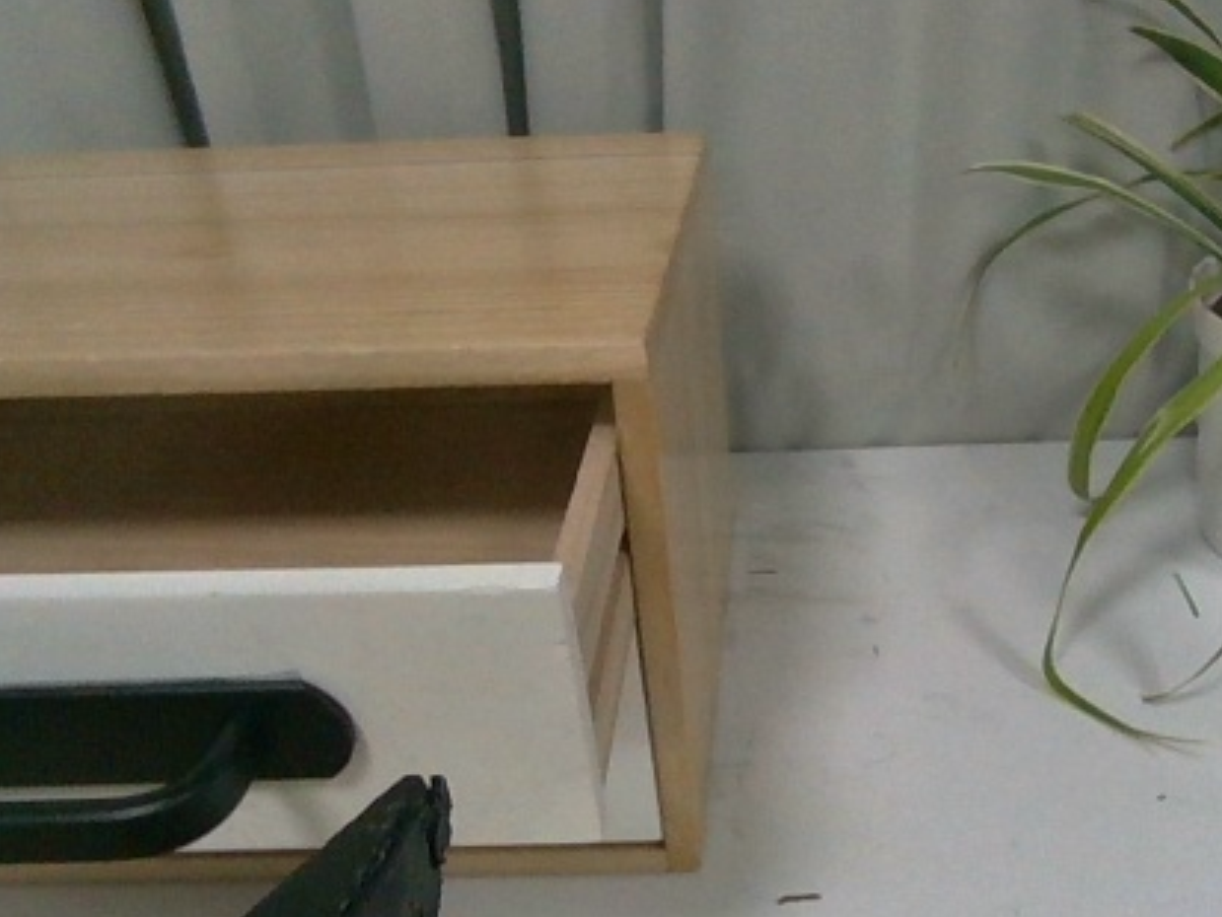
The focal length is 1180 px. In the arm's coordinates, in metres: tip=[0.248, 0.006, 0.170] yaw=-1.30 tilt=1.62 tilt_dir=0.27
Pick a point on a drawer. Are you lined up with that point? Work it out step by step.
Drawer: pixel (424, 681)
Where the gripper would land if it went straight down: below the picture
Offset right in the picture ≈ -0.089 m
Offset up in the picture ≈ 0.133 m
Picture right, in the arm's axes = (cos(yaw), sin(yaw)) = (cos(-1.30), sin(-1.30)) = (0.267, -0.964)
Picture up, in the arm's axes = (-sin(yaw), cos(yaw)) = (0.964, 0.267)
Move = offset right * picture right + offset up * picture up = -0.089 * (0.267, -0.964) + 0.133 * (0.964, 0.267) = (0.104, 0.121) m
Target = tip + move = (0.248, 0.006) + (0.104, 0.121) = (0.352, 0.127) m
Distance to move = sqrt(0.104^2 + 0.121^2) = 0.160 m
Lined up (within 0.02 m)? 0.160 >= 0.02, so no
